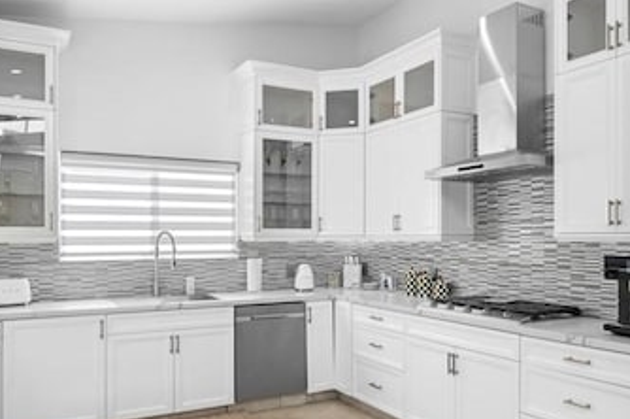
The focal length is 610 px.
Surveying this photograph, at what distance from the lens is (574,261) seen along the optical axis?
11.3 ft

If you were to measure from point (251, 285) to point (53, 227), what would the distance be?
158 cm

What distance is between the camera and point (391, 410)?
13.3 feet

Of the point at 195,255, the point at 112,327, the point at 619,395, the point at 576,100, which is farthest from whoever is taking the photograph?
the point at 195,255

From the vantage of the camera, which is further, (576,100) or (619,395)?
(576,100)

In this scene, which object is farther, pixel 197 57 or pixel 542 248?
pixel 197 57

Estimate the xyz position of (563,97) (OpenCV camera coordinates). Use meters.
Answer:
(1.30, -0.58, 3.19)

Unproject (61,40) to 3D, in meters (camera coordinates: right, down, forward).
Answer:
(-1.73, -1.14, 4.20)

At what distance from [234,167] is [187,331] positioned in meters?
1.45

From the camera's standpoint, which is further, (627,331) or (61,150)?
(61,150)

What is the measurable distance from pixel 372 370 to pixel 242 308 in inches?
41.5

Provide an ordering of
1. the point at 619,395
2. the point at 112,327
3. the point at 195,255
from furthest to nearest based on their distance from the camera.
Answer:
the point at 195,255 > the point at 112,327 > the point at 619,395

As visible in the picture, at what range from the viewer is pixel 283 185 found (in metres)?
4.94

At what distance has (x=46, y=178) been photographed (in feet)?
13.6

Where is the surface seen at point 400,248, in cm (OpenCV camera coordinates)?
(70, 32, 492)

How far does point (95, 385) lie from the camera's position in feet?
13.0

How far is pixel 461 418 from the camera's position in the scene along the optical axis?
3.44 meters

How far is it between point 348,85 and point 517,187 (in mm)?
1719

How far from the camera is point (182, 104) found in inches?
193

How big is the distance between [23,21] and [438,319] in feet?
11.9

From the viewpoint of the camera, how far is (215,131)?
5.01 metres

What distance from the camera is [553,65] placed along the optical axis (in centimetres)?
356

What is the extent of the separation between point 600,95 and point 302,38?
2.98 metres
